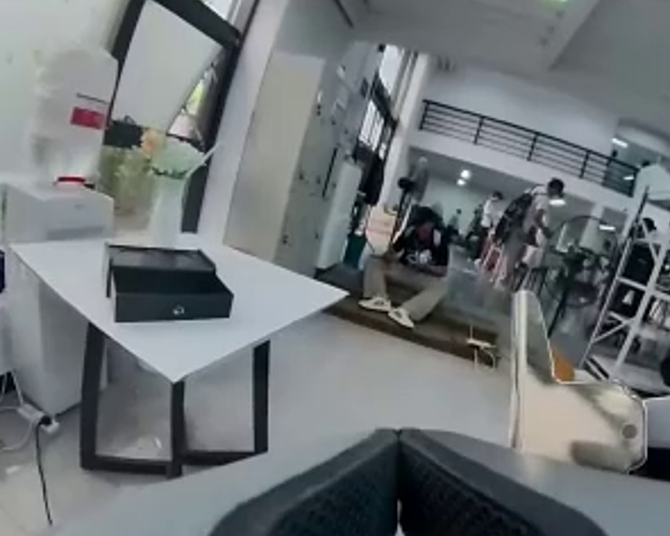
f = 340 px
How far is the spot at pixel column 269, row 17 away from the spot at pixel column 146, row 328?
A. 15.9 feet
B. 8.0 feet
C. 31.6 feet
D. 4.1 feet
B. 8.0 feet

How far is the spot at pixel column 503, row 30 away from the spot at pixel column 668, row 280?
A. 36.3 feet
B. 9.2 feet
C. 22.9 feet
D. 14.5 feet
B. 9.2 feet

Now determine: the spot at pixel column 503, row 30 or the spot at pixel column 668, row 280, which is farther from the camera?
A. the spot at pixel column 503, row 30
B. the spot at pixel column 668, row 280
A. the spot at pixel column 503, row 30

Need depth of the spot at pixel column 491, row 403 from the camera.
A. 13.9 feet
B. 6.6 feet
B. 6.6 feet

